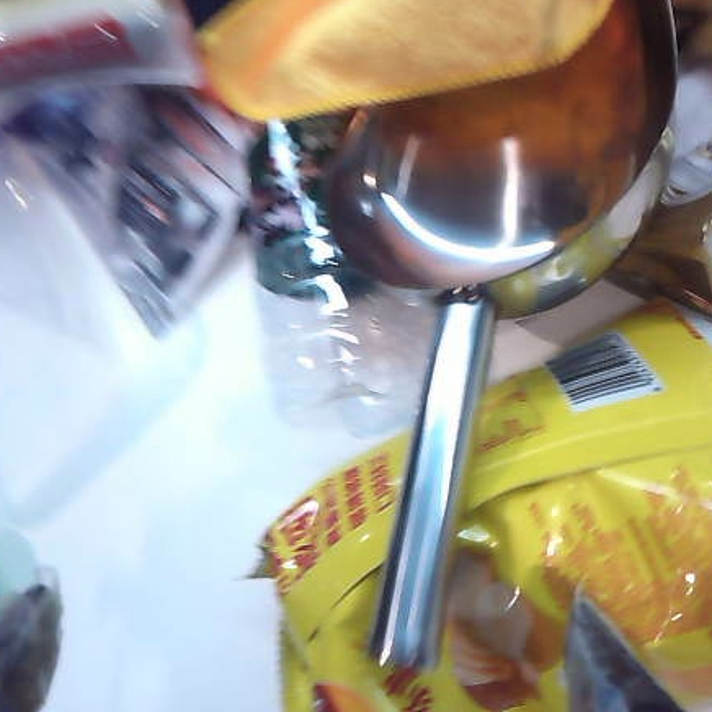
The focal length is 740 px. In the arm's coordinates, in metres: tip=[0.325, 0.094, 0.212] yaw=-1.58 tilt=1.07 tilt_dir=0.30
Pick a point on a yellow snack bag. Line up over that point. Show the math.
Yellow snack bag: at (665, 471)
Going straight down, the gripper lands at: (630, 653)
Gap right in the image ≈ 0.028 m
Gap up in the image ≈ 0.043 m
Image right, in the arm's axes = (cos(yaw), sin(yaw)) = (cos(-1.58), sin(-1.58)) = (-0.009, -1.000)
Image up, in the arm's axes = (-sin(yaw), cos(yaw)) = (1.000, -0.009)
Move = gap right * image right + gap up * image up = 0.028 * (-0.009, -1.000) + 0.043 * (1.000, -0.009) = (0.043, -0.028) m
New position = tip + move = (0.325, 0.094) + (0.043, -0.028) = (0.368, 0.066) m
Length of the move = sqrt(0.043^2 + (-0.028)^2) = 0.051 m
Lined up before the move (within 0.02 m)? 0.051 >= 0.02, so no
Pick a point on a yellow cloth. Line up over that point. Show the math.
Yellow cloth: at (396, 13)
Going straight down, the gripper lands at: (630, 653)
Gap right in the image ≈ -0.026 m
Gap up in the image ≈ 0.183 m
Image right, in the arm's axes = (cos(yaw), sin(yaw)) = (cos(-1.58), sin(-1.58)) = (-0.009, -1.000)
Image up, in the arm's axes = (-sin(yaw), cos(yaw)) = (1.000, -0.009)
Move = gap right * image right + gap up * image up = -0.026 * (-0.009, -1.000) + 0.183 * (1.000, -0.009) = (0.183, 0.024) m
New position = tip + move = (0.325, 0.094) + (0.183, 0.024) = (0.508, 0.118) m
Length of the move = sqrt(0.183^2 + 0.024^2) = 0.185 m
Lined up before the move (within 0.02 m)? 0.185 >= 0.02, so no
